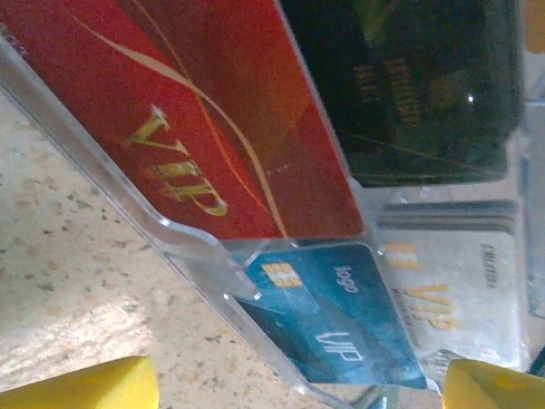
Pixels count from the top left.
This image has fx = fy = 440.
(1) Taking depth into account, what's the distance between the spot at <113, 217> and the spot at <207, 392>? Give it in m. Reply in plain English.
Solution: The distance of the spot at <113, 217> from the spot at <207, 392> is about 0.074 metres.
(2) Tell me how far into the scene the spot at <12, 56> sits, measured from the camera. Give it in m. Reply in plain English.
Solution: From the lens, the spot at <12, 56> is about 0.087 metres away.
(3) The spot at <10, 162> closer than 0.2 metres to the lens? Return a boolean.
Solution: true
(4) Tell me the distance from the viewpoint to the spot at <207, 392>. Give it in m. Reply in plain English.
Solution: The spot at <207, 392> lies at roughly 0.148 metres from the camera.
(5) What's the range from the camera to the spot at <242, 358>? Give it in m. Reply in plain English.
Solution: The z-distance from the camera to the spot at <242, 358> is 0.156 metres.
